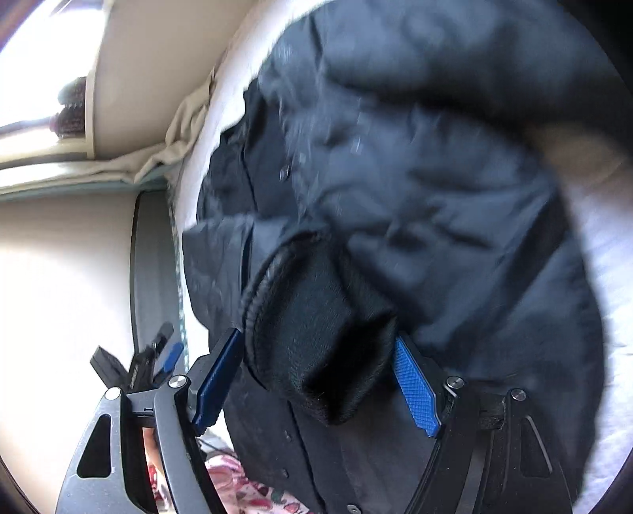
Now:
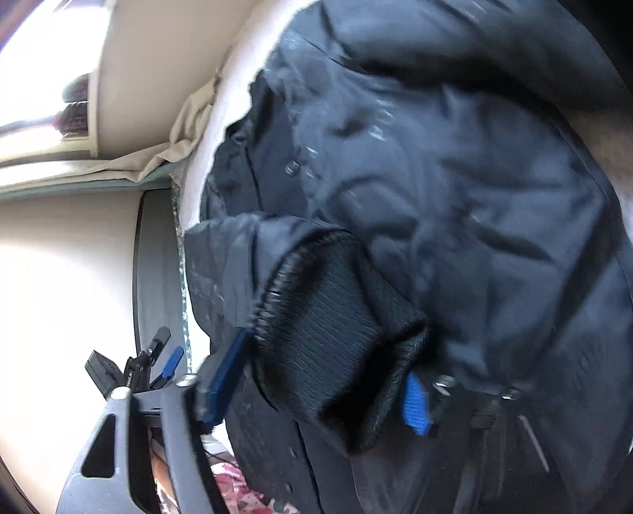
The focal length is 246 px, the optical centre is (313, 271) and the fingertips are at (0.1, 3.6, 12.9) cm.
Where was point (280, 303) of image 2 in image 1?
[269, 292]
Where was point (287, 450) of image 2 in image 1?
[282, 434]
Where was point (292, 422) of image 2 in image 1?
[286, 405]
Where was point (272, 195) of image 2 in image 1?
[266, 198]
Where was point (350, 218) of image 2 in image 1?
[333, 219]
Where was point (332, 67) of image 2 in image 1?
[320, 82]
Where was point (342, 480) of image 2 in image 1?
[334, 459]
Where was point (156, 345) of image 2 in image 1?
[160, 339]
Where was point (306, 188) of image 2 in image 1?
[296, 192]
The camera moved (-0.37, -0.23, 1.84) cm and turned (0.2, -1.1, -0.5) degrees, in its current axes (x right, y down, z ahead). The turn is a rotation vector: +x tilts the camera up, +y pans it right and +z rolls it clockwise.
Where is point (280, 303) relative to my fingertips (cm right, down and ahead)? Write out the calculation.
In image 1: (269, 292)
Lens distortion: small
Corrected for the turn = (269, 292) rotated by (-0.2, 1.1, 0.5) degrees = (274, 292)
Parallax in y = 292 - 303 = -11 px
Pixels from centre = 292 - 271 = 21 px
Depth = (focal length * move down - pixels from centre * move ahead) / parallax = (246 * (-0.23) - 21 * 1.84) / (-11) = (-56.58 - 38.64) / (-11) = -95.22 / (-11) = 8.7 cm
Right of the camera = (x - centre x) * depth / focal length = (280 - 313) * 8.7 / 246 = -1.2 cm
Down from the camera = (y - centre y) * depth / focal length = (303 - 271) * 8.7 / 246 = 1.1 cm
From the fingertips = (right, down, depth) - fingertips = (-1.2, 1.1, 8.7) - (0.1, 3.6, 12.9) = (-1.3, -2.5, -4.2) cm
Between the fingers? no
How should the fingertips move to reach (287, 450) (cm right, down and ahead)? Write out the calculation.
In image 1: (282, 434)
Lens distortion: too large to triangulate
Estimated depth: about 18.0 cm
Right of the camera: about -2.3 cm
Down from the camera: about 16.4 cm
From the fingertips = (right, down, depth) - fingertips = (-2.3, 16.4, 18.0) - (0.1, 3.6, 12.9) = (-2.4, 12.8, 5.1) cm
Between the fingers? no
